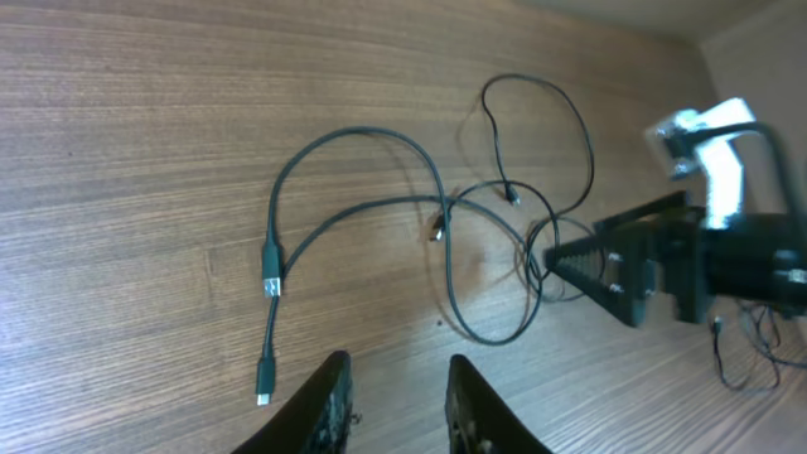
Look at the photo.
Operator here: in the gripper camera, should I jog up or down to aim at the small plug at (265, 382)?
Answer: down
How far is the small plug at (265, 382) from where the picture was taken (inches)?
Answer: 11.4 inches
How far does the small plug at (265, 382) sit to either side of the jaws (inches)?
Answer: left 3.9 inches
